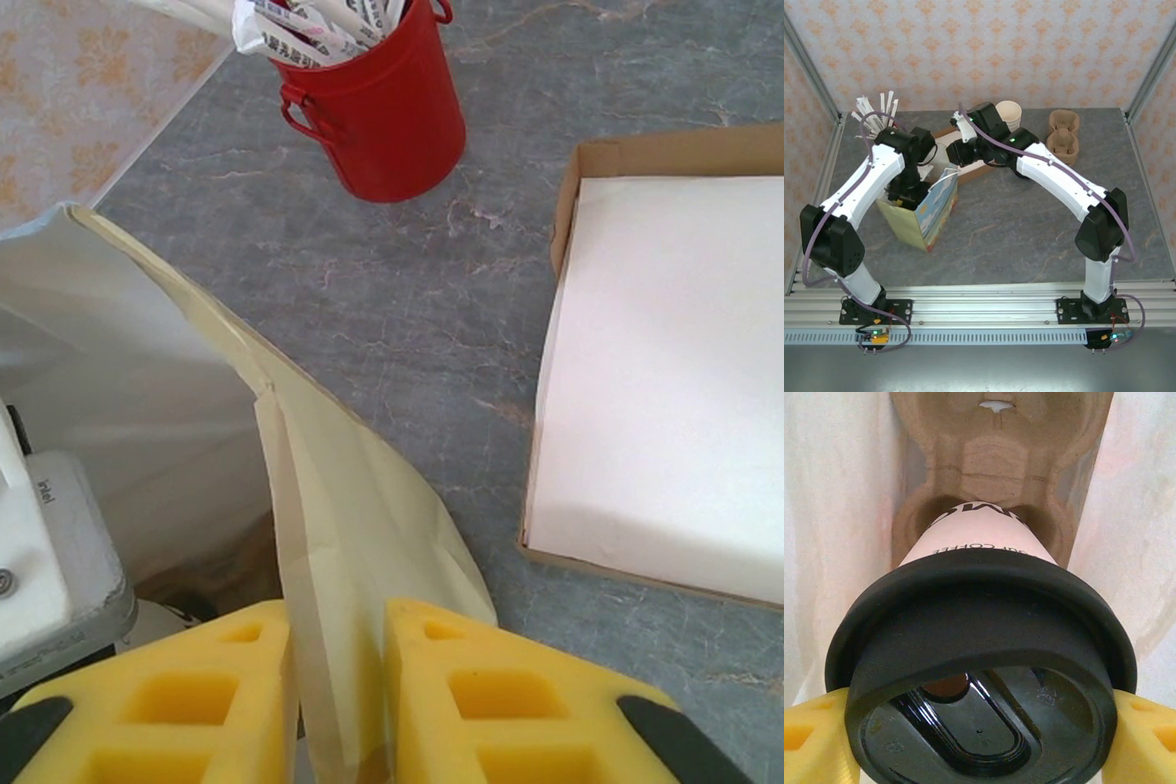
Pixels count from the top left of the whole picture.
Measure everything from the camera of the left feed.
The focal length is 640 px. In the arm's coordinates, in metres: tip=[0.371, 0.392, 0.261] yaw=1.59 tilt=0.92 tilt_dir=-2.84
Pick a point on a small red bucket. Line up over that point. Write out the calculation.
Small red bucket: pixel (378, 107)
Where the gripper would land: (344, 626)
Offset right in the image ≈ -0.034 m (as if seen from straight overhead; perspective puts the point's pixel right of the landing spot)
Offset up in the image ≈ 0.274 m
Image right, in the arm's axes = (cos(yaw), sin(yaw)) = (cos(1.59), sin(1.59)) = (-0.019, 1.000)
Image up, in the arm's axes = (-sin(yaw), cos(yaw)) = (-1.000, -0.019)
Move = offset right * image right + offset up * image up = -0.034 * (-0.019, 1.000) + 0.274 * (-1.000, -0.019) = (-0.273, -0.039) m
Target = tip + move = (0.371, 0.392) + (-0.273, -0.039) = (0.098, 0.353) m
Distance to move = sqrt((-0.273)^2 + (-0.039)^2) = 0.276 m
Lined up before moving (within 0.02 m)? 0.276 >= 0.02, so no
